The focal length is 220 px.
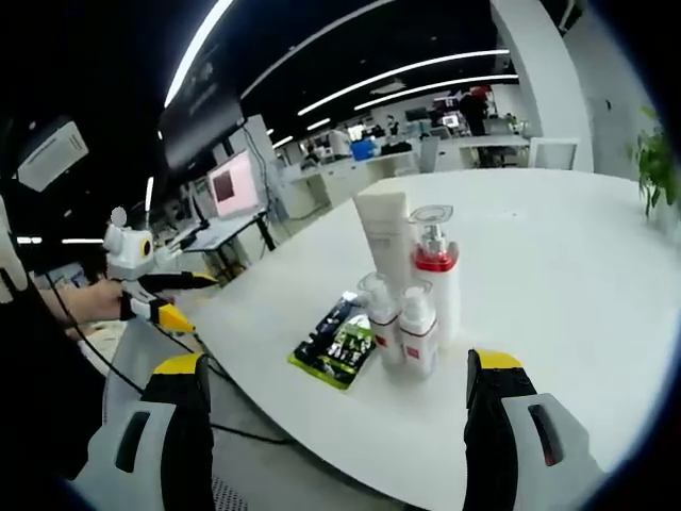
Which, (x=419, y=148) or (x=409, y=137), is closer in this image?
(x=419, y=148)

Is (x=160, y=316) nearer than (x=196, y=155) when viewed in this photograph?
Yes

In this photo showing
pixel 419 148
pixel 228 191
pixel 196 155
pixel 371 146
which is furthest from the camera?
pixel 371 146

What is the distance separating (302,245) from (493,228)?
0.548m

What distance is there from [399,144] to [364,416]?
109.91 inches

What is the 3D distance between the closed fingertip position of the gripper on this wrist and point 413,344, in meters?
0.089

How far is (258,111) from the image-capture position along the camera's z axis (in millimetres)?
4069

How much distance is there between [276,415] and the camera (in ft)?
0.737

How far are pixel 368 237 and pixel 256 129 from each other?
203.52 inches

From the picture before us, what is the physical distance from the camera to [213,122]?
586mm

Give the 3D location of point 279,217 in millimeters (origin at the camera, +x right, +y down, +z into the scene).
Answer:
(-1108, -772, 4235)

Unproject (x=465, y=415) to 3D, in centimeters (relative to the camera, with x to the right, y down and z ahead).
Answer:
(12.7, 15.6, 15.5)

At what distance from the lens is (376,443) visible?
165 millimetres

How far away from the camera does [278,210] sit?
13.635ft

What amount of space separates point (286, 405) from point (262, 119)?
542.0 centimetres

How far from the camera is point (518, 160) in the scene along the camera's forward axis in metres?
2.202

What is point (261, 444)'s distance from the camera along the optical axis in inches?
7.72

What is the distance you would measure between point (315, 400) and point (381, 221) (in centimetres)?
22.0

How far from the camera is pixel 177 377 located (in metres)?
0.066

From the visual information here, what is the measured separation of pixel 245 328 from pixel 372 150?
2.799 metres

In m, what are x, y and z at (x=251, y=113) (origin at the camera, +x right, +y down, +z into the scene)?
(-1.904, -3.234, 4.059)

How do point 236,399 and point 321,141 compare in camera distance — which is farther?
point 321,141

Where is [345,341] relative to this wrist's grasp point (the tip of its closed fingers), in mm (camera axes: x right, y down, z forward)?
(1, 63, 177)

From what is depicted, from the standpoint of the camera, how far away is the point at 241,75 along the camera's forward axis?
2436 mm

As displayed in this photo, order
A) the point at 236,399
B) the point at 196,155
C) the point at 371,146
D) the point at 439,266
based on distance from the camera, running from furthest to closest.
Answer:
1. the point at 371,146
2. the point at 196,155
3. the point at 236,399
4. the point at 439,266

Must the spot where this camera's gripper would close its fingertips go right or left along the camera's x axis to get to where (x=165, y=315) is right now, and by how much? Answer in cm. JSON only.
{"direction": "left", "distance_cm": 21.7}

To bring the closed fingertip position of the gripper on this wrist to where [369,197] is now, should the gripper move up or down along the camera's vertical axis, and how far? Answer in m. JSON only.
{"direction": "up", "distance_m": 0.113}
